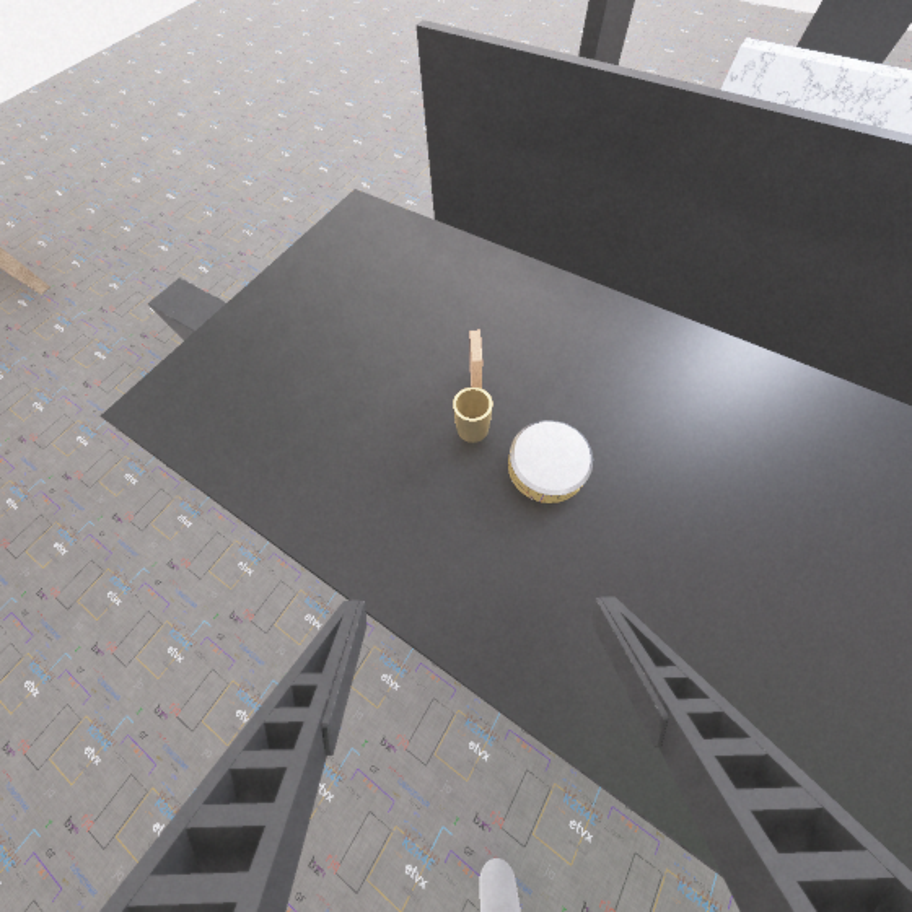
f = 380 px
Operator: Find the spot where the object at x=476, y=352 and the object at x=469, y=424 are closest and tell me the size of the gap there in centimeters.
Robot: 1.8 cm
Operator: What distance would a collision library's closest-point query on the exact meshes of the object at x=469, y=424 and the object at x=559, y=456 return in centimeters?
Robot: 3.2 cm
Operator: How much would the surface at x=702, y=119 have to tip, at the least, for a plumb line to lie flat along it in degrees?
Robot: 0 degrees
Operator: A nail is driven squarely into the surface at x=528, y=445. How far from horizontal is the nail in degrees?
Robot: 90 degrees
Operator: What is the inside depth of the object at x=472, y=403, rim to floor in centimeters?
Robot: 5.2 cm
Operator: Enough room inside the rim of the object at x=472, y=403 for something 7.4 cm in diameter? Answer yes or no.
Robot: No
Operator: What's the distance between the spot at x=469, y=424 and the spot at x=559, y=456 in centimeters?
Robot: 9.8 cm
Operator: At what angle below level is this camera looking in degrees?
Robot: 66 degrees
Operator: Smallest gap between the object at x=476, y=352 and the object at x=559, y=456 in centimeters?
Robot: 7.1 cm
